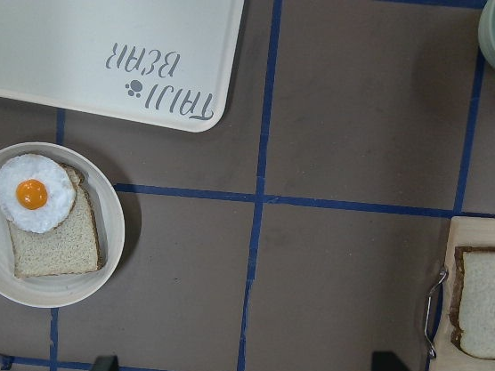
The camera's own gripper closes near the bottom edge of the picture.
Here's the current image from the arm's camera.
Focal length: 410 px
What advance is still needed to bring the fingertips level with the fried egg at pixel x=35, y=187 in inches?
12.7 inches.
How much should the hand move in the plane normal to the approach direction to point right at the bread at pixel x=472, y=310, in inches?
Right: 11.6 inches / down: 3.4 inches.
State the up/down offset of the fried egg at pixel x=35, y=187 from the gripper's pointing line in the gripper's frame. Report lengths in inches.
Up: 2.3 inches.
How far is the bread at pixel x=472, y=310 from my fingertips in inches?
17.4 inches.
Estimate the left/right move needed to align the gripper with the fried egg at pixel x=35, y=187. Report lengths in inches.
Left: 8.5 inches.
